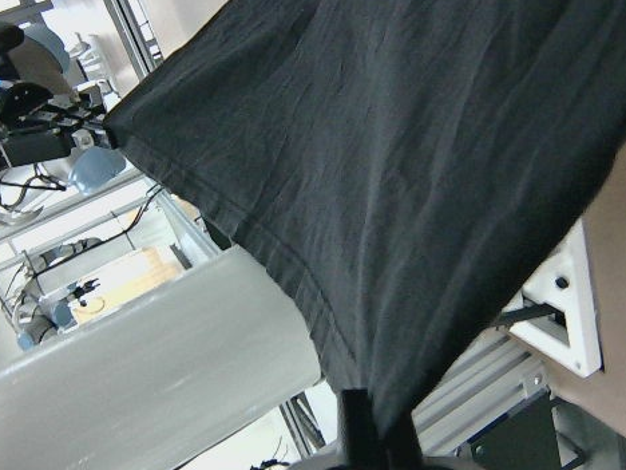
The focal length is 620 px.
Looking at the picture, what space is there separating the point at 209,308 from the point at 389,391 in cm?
22.9

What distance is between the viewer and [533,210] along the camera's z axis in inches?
7.02

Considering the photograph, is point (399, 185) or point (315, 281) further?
point (315, 281)

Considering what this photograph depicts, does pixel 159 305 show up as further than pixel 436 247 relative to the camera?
Yes

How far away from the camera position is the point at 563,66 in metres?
0.190

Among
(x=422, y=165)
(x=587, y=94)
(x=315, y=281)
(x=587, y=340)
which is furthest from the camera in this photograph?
(x=587, y=340)

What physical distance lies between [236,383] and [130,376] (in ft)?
0.188

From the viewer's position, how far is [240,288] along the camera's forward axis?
1.238ft

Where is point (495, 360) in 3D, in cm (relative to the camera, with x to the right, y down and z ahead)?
(15.5, 10.7, 53.0)

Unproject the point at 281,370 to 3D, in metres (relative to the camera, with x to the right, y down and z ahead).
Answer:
(-0.018, 0.078, 0.364)

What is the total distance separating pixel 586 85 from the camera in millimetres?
182

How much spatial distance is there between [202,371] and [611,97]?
0.841 feet

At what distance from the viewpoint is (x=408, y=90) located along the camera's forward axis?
0.186 meters

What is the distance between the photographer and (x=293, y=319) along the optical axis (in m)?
0.372

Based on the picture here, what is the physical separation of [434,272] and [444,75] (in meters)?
0.057

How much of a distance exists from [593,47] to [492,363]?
0.388 m

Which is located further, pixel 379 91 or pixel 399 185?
pixel 399 185

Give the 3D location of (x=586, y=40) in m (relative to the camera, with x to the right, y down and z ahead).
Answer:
(0.085, -0.060, 0.186)

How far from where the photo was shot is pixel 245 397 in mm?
355

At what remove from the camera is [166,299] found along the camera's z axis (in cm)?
36.9

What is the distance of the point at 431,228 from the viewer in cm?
18.9

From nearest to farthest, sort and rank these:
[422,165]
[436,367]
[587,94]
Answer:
1. [436,367]
2. [587,94]
3. [422,165]
